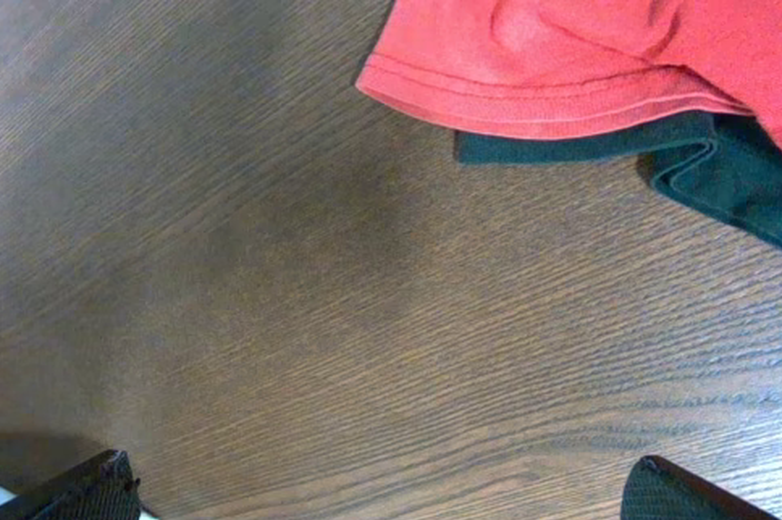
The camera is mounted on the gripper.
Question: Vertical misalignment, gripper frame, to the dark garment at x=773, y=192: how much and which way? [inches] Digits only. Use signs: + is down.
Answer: -1.1

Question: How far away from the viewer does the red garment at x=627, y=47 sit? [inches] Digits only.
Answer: 7.4

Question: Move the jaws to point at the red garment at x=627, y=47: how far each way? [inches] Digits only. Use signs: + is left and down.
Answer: (-3.5, -2.9)

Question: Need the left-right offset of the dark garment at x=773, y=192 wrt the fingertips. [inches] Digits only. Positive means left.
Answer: -5.3

